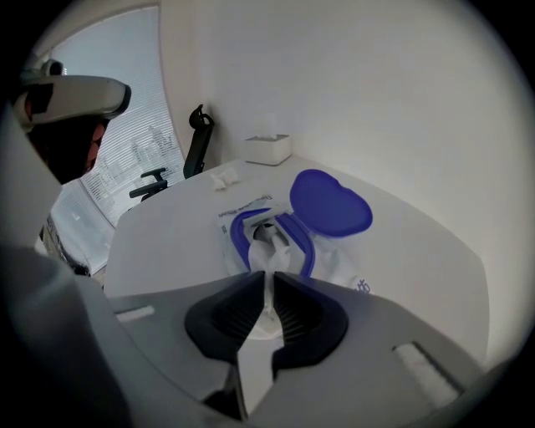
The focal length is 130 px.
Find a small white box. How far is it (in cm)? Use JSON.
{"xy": [266, 150], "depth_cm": 33.9}
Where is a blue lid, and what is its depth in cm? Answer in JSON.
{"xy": [331, 210], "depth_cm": 14.1}
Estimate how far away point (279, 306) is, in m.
0.090
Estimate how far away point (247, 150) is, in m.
0.368
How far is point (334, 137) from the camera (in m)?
0.279
